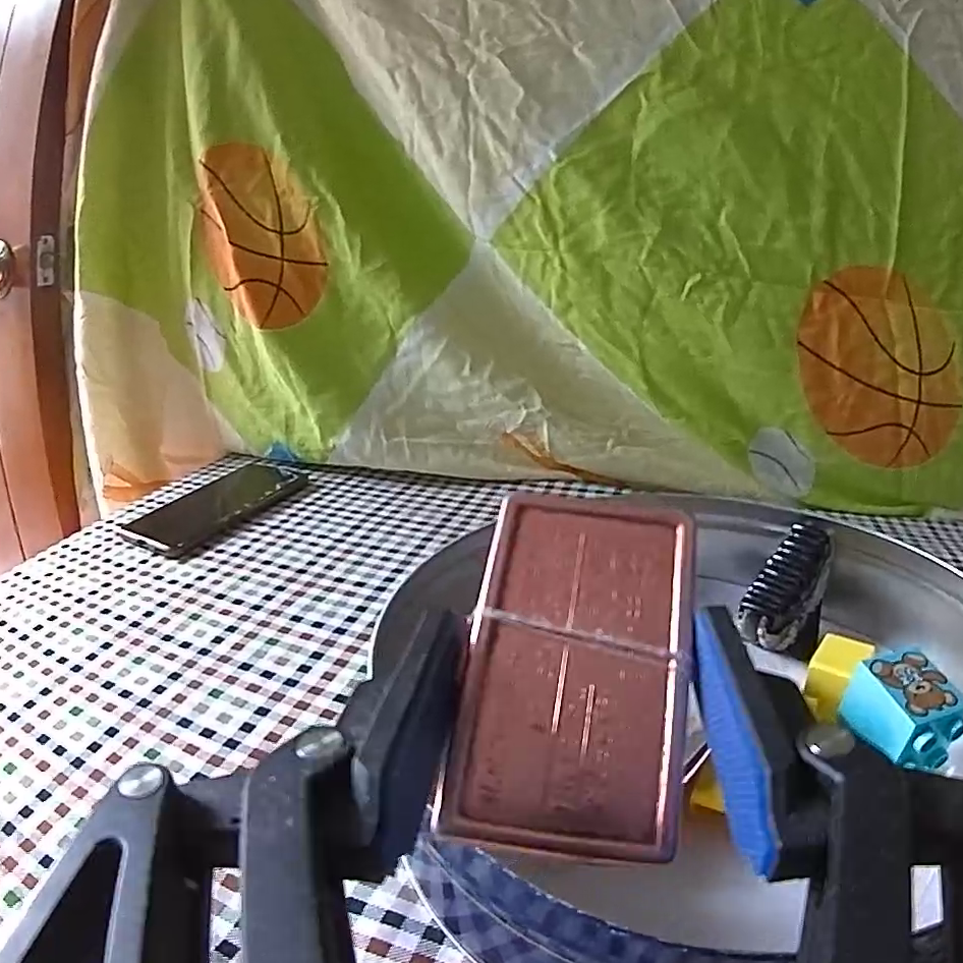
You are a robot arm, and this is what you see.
If the camera were focused on the dark phone, would switching to the black ribbed clip mean focusing nearer?
yes
Claim one: the black ribbed clip sits left of the dark phone. Claim two: the black ribbed clip sits right of the dark phone. Which claim is false, the second claim or the first claim?
the first claim
Sweeping your eyes left to right across the picture, which one do you see second, the dark phone or the black ribbed clip?
the black ribbed clip
Compared with the spot now at the image centre, does the round metal tin at column 929, row 573 slip out of the picture earlier or later when the camera turns left?
earlier
